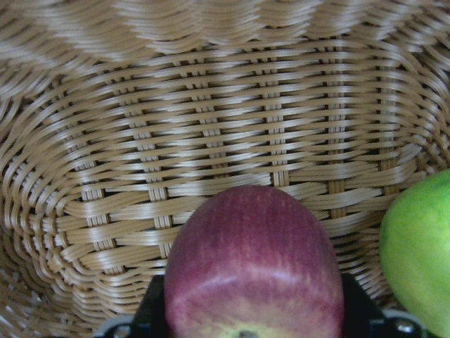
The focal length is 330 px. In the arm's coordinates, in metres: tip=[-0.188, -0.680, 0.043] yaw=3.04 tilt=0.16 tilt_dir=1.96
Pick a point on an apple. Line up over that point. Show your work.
Apple: at (252, 271)
Going straight down, the gripper lands at: (243, 257)
Gap right in the picture ≈ -0.005 m (measured in the arm's xy plane; from this camera angle, the point appears right of the landing spot)
Gap up in the picture ≈ 0.031 m (measured in the arm's xy plane; from this camera angle, the point appears below the landing spot)
Picture right, in the arm's axes = (cos(yaw), sin(yaw)) = (cos(3.04), sin(3.04)) = (-0.995, 0.101)
Picture up, in the arm's axes = (-sin(yaw), cos(yaw)) = (-0.101, -0.995)
Move = gap right × picture right + gap up × picture up = -0.005 × (-0.995, 0.101) + 0.031 × (-0.101, -0.995) = (0.002, -0.031) m
Target = tip + move = (-0.188, -0.680) + (0.002, -0.031) = (-0.186, -0.711) m
Length of the move = √(0.002² + (-0.031)²) = 0.031 m
Lined up before moving (within 0.02 m)? 0.031 ≥ 0.02, so no
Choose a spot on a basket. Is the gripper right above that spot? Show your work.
Basket: at (143, 107)
Going straight down, the gripper lands at: (243, 257)
Gap right in the picture ≈ -0.048 m
Gap up in the picture ≈ 0.087 m
Picture right, in the arm's axes = (cos(yaw), sin(yaw)) = (cos(3.04), sin(3.04)) = (-0.995, 0.101)
Picture up, in the arm's axes = (-sin(yaw), cos(yaw)) = (-0.101, -0.995)
Move = gap right × picture right + gap up × picture up = -0.048 × (-0.995, 0.101) + 0.087 × (-0.101, -0.995) = (0.039, -0.091) m
Target = tip + move = (-0.188, -0.680) + (0.039, -0.091) = (-0.149, -0.771) m
Length of the move = √(0.039² + (-0.091)²) = 0.099 m
Lined up (within 0.02 m)? 0.099 ≥ 0.02, so no
